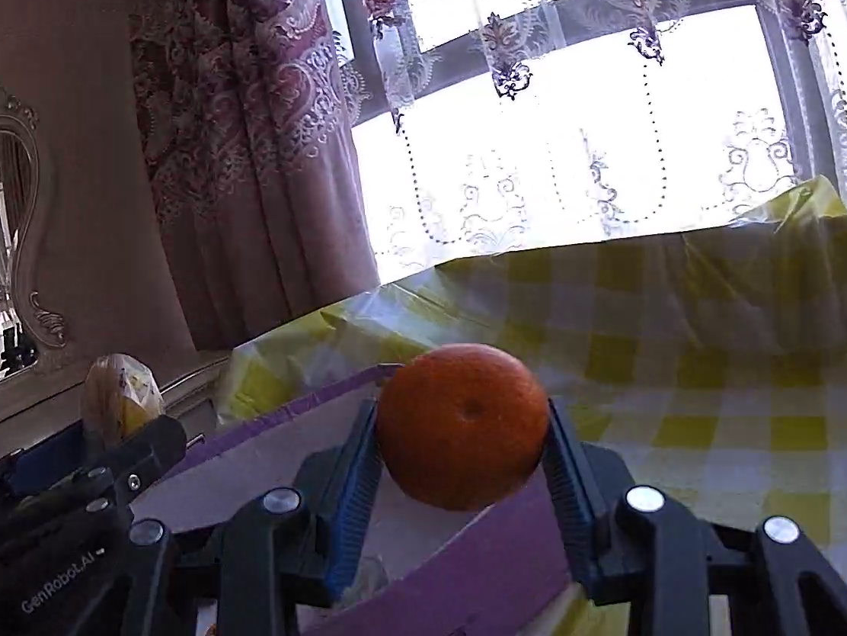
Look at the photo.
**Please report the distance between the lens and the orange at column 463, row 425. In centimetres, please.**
9.9 cm.

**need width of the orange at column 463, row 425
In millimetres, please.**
39 mm.

